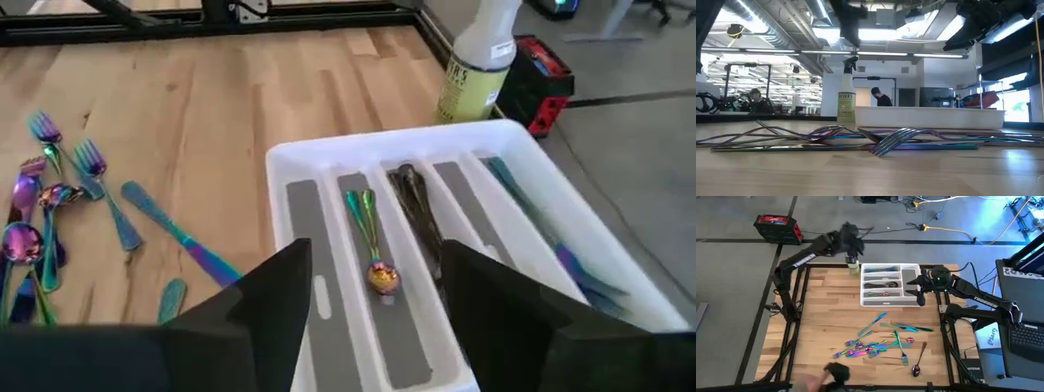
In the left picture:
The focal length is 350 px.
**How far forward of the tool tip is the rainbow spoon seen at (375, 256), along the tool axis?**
Approximately 21.0 centimeters.

